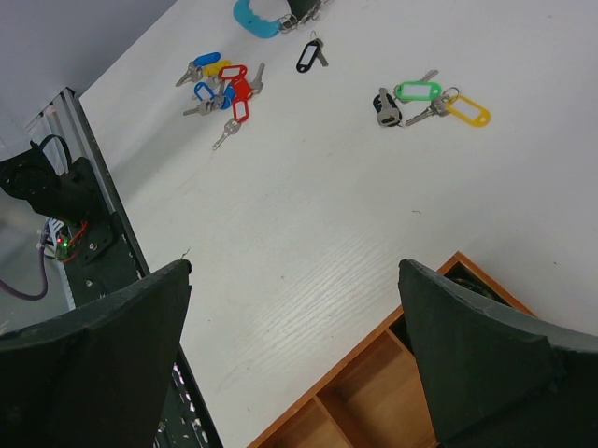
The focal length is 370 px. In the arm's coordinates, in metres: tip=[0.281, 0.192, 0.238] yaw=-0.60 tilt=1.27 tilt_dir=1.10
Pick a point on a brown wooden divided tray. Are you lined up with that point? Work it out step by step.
Brown wooden divided tray: at (366, 403)
Going straight down, the gripper lands at: (387, 319)
Offset right in the picture ~ -0.024 m
Offset up in the picture ~ -0.075 m
Picture right, in the arm's axes = (cos(yaw), sin(yaw)) = (cos(-0.60), sin(-0.60)) = (0.825, -0.565)
Picture up, in the arm's axes = (-sin(yaw), cos(yaw)) = (0.565, 0.825)
Move = offset right * picture right + offset up * picture up = -0.024 * (0.825, -0.565) + (-0.075) * (0.565, 0.825) = (-0.062, -0.048) m
Goal = tip + move = (0.281, 0.192) + (-0.062, -0.048) = (0.219, 0.144) m
Distance to move = sqrt((-0.062)**2 + (-0.048)**2) = 0.078 m
Lined up (within 0.02 m)? 0.078 >= 0.02, so no
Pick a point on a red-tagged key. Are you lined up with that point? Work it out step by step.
Red-tagged key: at (239, 105)
Going straight down, the gripper lands at: (387, 319)
Offset right in the picture ~ -0.181 m
Offset up in the picture ~ 0.299 m
Picture right, in the arm's axes = (cos(yaw), sin(yaw)) = (cos(-0.60), sin(-0.60)) = (0.825, -0.565)
Picture up, in the arm's axes = (-sin(yaw), cos(yaw)) = (0.565, 0.825)
Move = offset right * picture right + offset up * picture up = -0.181 * (0.825, -0.565) + 0.299 * (0.565, 0.825) = (0.020, 0.349) m
Goal = tip + move = (0.281, 0.192) + (0.020, 0.349) = (0.301, 0.541) m
Distance to move = sqrt(0.020**2 + 0.349**2) = 0.350 m
Lined up (within 0.02 m)? 0.350 >= 0.02, so no
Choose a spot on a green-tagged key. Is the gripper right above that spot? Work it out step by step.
Green-tagged key: at (412, 91)
Going straight down, the gripper lands at: (387, 319)
Offset right in the picture ~ 0.049 m
Offset up in the picture ~ 0.248 m
Picture right, in the arm's axes = (cos(yaw), sin(yaw)) = (cos(-0.60), sin(-0.60)) = (0.825, -0.565)
Picture up, in the arm's axes = (-sin(yaw), cos(yaw)) = (0.565, 0.825)
Move = offset right * picture right + offset up * picture up = 0.049 * (0.825, -0.565) + 0.248 * (0.565, 0.825) = (0.181, 0.177) m
Goal = tip + move = (0.281, 0.192) + (0.181, 0.177) = (0.462, 0.369) m
Distance to move = sqrt(0.181**2 + 0.177**2) = 0.253 m
Lined up (within 0.02 m)? 0.253 >= 0.02, so no
